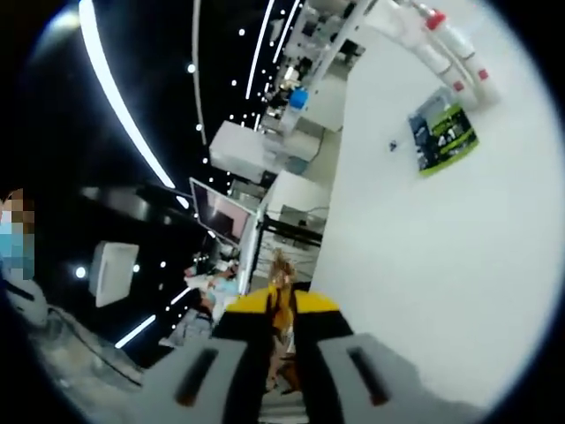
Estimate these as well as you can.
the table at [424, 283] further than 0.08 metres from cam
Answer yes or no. yes
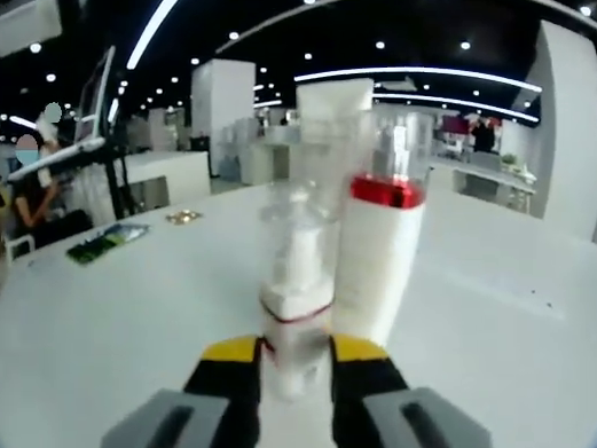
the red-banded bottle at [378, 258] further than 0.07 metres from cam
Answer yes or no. yes
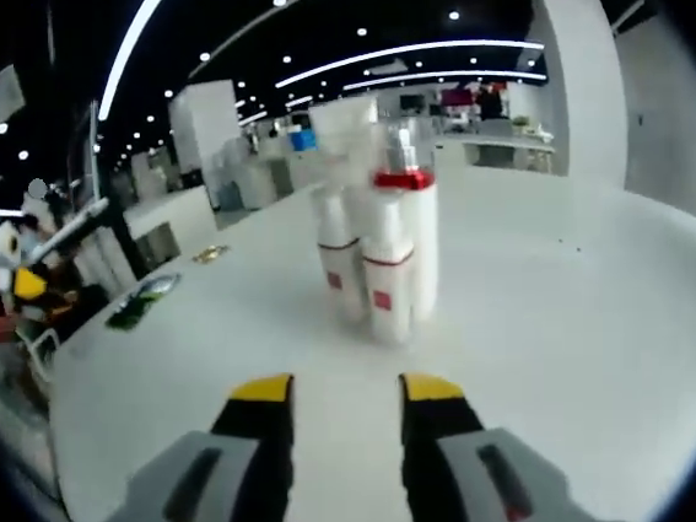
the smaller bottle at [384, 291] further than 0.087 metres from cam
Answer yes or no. yes
